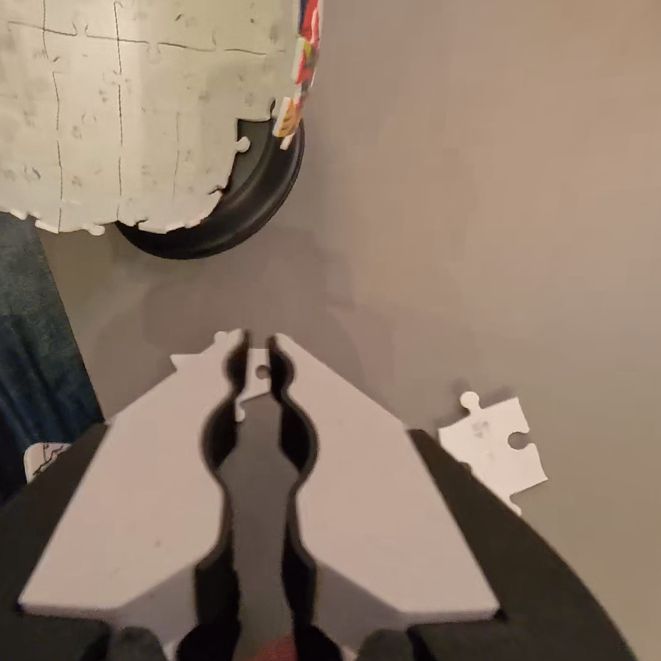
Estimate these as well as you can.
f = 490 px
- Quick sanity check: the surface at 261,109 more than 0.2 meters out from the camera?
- No.
